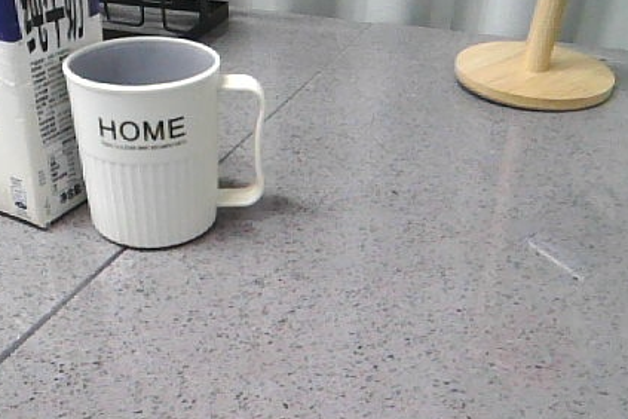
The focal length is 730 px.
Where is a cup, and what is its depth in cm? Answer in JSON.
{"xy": [143, 92], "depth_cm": 35.7}
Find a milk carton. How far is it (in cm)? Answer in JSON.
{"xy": [0, 18], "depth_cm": 36.0}
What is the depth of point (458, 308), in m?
0.37
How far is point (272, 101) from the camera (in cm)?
59.2
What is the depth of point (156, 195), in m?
0.39
